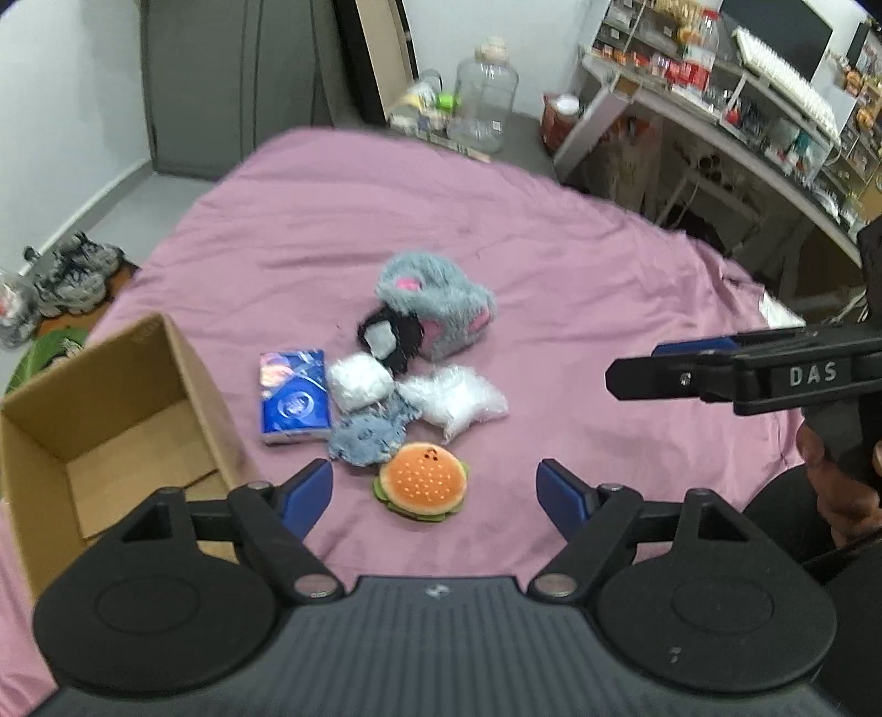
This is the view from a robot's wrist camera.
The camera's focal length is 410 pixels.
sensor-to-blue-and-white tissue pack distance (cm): 28
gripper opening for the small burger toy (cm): 6
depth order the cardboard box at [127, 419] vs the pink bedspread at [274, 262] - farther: pink bedspread
